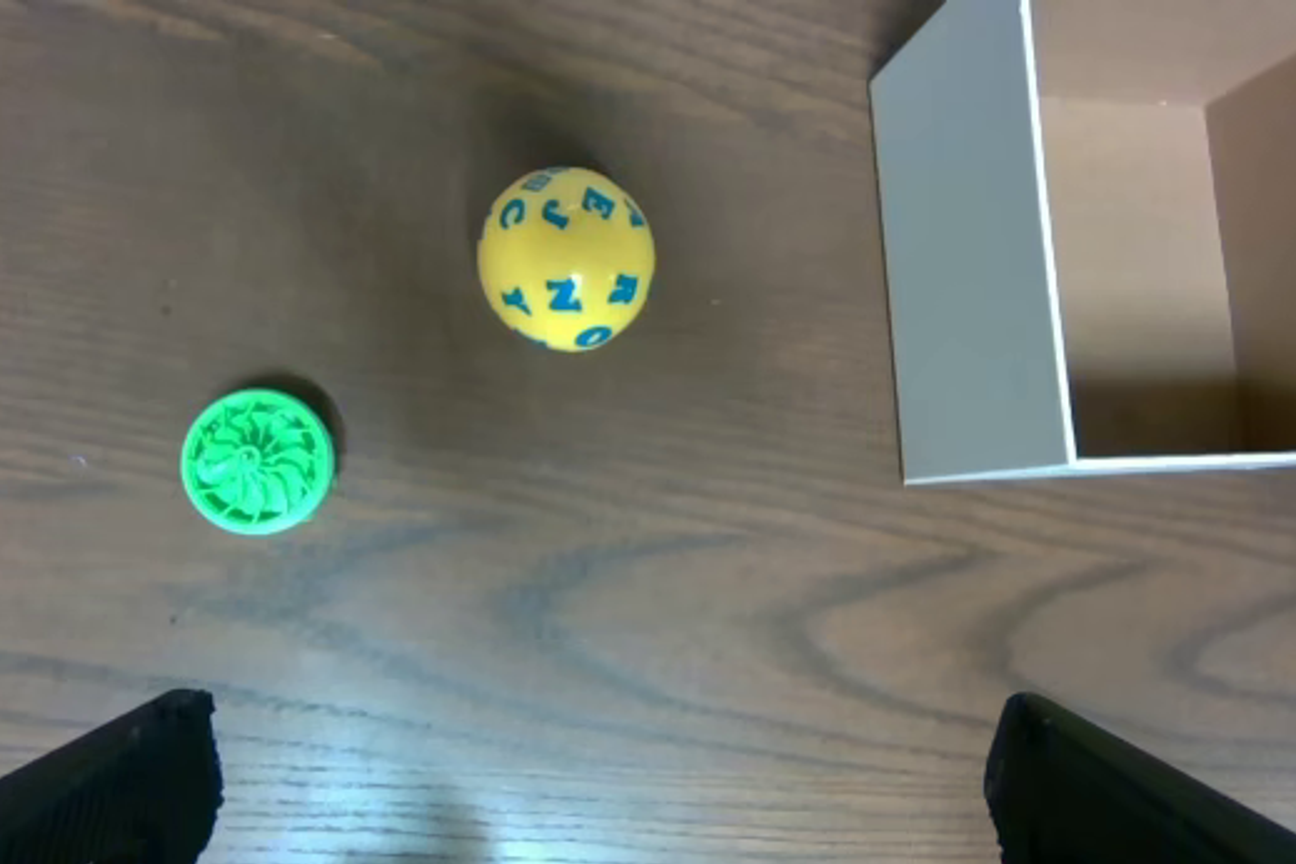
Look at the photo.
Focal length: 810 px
### will need to grip the ball, how wide is it
Tell me briefly.
Looks like 2.4 in.

### Give your best guess for how wide the green disc is. Tell me briefly.
Somewhere near 2.1 in.

### What's the distance to the ball from the camera position? Tell me briefly.
Its depth is about 10.7 in.

### What's the distance to the green disc from the camera position? Tell me briefly.
The green disc sits about 11.2 in away.

